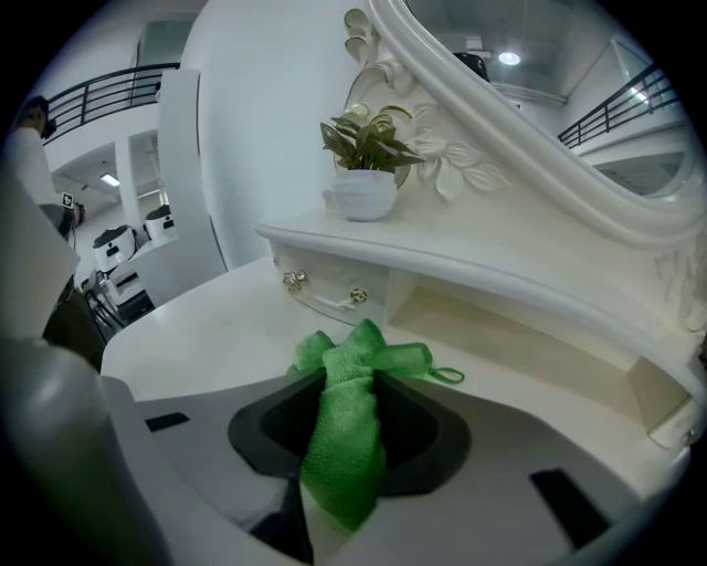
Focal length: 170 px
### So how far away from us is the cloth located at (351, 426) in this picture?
I'd estimate 7.9 centimetres.

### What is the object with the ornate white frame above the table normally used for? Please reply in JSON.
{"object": "mirror", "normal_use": "seeing your own reflection, such as when grooming or putting on makeup"}

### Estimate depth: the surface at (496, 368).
It's about 11.4 centimetres away.

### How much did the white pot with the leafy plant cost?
I can't tell what the pot cost from a photo.

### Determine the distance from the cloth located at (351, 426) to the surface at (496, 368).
13.4 centimetres

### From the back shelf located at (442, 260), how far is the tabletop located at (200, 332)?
Roughly 24.6 centimetres.

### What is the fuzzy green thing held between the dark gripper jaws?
A green cloth

